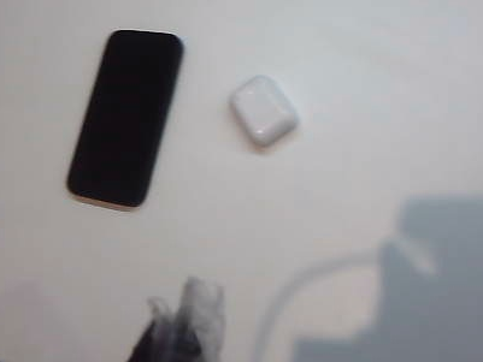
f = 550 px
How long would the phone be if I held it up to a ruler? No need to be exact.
16 cm
